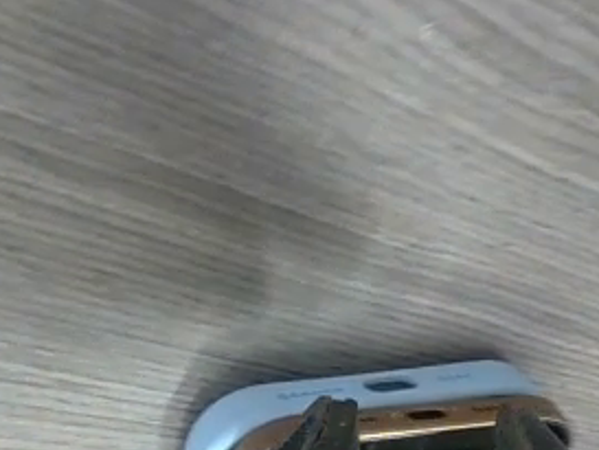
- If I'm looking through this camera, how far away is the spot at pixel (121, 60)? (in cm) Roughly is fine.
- Looks like 14 centimetres.
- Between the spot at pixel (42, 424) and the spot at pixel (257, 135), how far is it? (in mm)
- That's roughly 65 millimetres.
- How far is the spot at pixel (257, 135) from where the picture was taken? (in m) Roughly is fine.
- That's 0.15 metres.
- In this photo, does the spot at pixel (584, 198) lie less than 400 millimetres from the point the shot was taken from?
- yes
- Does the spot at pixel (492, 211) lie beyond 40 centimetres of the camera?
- no
